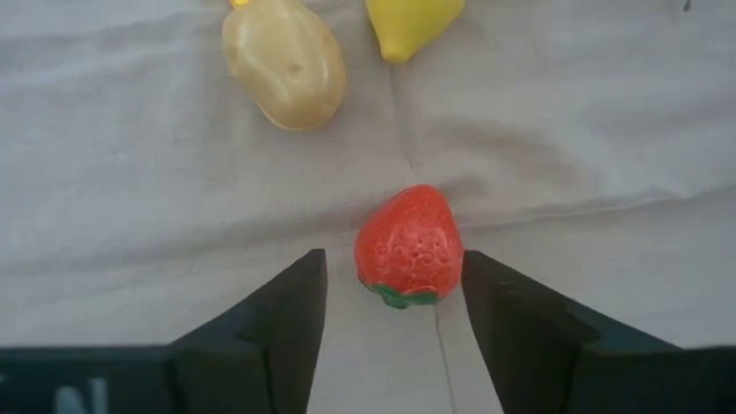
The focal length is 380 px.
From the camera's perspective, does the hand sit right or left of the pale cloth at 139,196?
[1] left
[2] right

2

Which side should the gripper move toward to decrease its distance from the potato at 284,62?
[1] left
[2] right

1

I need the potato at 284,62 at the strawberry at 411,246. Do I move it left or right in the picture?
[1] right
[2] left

1

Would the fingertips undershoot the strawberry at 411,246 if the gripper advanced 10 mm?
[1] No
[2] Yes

2

